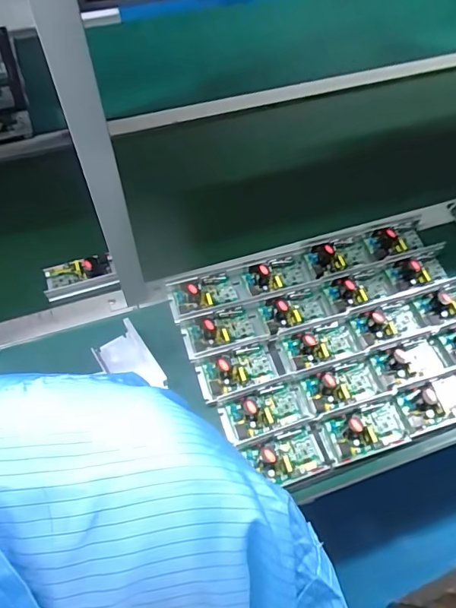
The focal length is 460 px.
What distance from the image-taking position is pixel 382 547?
4.329 ft

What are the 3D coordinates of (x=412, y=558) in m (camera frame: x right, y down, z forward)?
(0.519, 0.716, 1.284)

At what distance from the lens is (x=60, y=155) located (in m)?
0.986

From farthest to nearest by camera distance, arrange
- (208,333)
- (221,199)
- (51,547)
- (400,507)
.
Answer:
(400,507) → (221,199) → (208,333) → (51,547)

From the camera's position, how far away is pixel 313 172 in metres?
1.049

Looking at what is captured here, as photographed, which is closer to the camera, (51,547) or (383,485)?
(51,547)

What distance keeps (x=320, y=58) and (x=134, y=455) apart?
1.400 m

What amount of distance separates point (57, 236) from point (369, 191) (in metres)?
0.717

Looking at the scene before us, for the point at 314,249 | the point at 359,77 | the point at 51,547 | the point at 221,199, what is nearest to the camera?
the point at 51,547

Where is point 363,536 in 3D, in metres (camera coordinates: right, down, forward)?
(0.404, 0.693, 1.356)

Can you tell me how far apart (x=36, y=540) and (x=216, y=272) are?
68.4cm

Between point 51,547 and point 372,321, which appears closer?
point 51,547

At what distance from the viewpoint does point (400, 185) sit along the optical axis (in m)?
1.082

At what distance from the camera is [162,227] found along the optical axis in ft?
3.499

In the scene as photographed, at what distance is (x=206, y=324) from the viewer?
75.0cm

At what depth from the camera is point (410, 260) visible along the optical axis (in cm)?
84.7

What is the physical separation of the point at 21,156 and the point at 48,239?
0.229 metres

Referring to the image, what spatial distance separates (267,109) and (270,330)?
626mm

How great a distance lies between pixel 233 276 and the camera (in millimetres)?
856

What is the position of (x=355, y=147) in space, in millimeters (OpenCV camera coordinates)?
(302, -372, 1080)

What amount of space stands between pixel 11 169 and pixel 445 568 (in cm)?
151.6

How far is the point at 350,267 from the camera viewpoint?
84.3 cm

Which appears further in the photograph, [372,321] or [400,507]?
[400,507]
